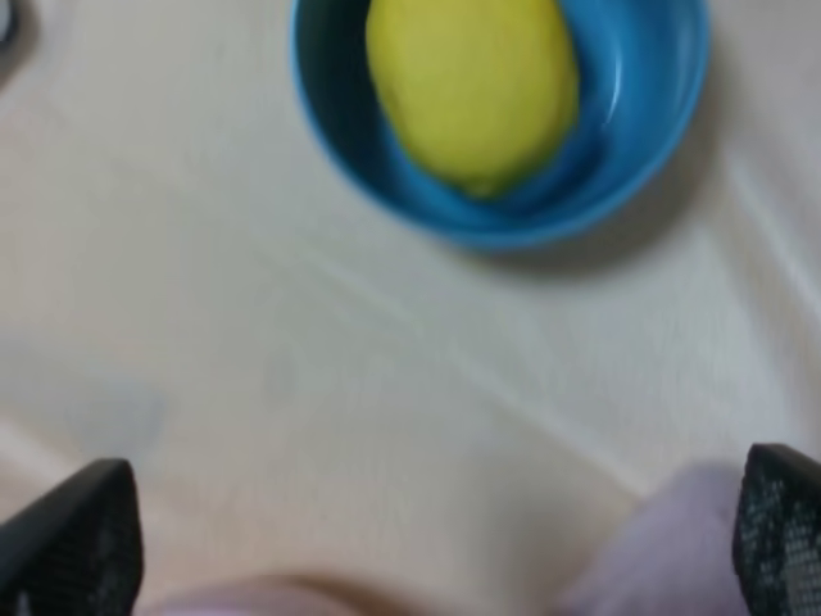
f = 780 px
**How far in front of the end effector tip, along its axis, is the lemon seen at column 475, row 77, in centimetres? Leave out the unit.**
11.5

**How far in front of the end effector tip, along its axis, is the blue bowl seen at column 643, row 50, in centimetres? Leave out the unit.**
15.6

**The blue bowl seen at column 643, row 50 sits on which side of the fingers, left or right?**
right

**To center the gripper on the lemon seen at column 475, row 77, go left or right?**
right

